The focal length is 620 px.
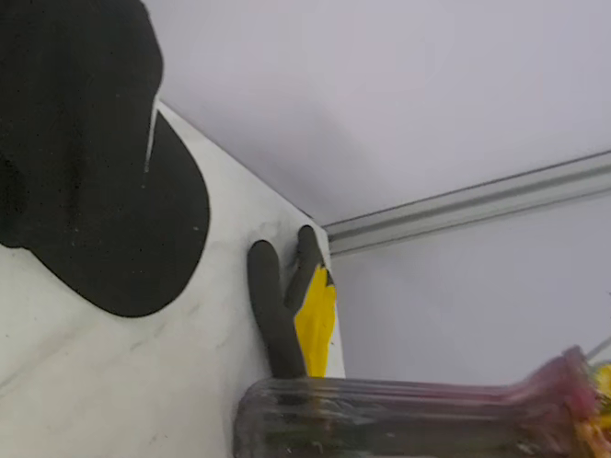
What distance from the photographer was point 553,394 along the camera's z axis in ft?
1.323

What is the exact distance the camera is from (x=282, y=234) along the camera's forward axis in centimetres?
63.5

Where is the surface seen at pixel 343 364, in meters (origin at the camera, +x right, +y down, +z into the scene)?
(0.033, 0.146, 0.767)

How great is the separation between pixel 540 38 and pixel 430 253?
28.8 cm

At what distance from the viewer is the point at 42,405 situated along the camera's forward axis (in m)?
0.293

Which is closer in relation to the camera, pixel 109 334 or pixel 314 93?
pixel 109 334

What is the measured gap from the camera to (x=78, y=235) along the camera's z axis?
0.287 meters

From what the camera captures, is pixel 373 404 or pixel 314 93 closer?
pixel 373 404

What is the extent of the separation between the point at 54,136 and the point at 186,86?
0.860ft

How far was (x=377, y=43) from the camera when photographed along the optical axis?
0.499m

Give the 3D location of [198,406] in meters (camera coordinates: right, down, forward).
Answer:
(-0.076, 0.114, 0.428)

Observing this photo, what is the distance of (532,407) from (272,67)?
10.85 inches

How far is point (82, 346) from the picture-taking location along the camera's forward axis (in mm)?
330

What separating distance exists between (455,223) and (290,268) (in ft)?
0.714

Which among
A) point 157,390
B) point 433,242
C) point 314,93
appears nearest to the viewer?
point 157,390

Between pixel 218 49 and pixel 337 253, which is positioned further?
pixel 337 253

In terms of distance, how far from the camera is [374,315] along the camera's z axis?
76.9cm

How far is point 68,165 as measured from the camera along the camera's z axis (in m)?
0.259

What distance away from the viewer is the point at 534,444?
40.0cm

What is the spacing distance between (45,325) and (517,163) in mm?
543

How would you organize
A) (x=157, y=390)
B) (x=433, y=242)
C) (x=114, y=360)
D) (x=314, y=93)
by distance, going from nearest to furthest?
1. (x=114, y=360)
2. (x=157, y=390)
3. (x=314, y=93)
4. (x=433, y=242)

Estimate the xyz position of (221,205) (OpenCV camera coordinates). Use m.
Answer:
(-0.074, -0.019, 0.528)

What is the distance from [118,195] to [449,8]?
292mm
